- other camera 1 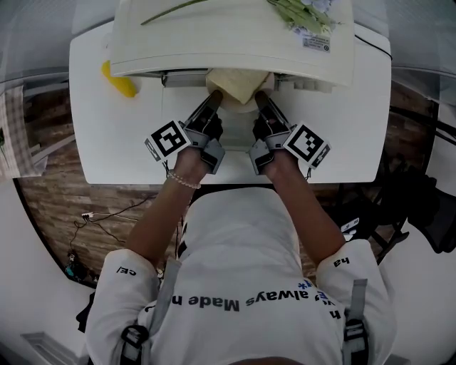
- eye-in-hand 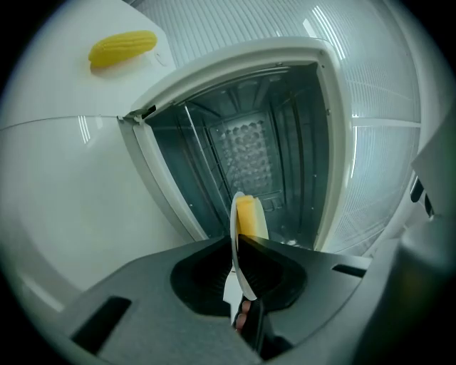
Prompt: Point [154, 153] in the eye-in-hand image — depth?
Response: Approx. 12.1 cm.

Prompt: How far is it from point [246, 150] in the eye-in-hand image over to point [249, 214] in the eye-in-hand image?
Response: Approx. 27.9 cm.

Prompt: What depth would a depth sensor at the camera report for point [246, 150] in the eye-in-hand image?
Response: Approx. 34.9 cm.

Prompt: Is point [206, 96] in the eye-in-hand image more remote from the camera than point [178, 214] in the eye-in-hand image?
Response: No.

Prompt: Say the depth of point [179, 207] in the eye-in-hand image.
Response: Approx. 15.9 cm.

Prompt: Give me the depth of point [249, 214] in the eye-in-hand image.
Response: Approx. 11.2 cm.

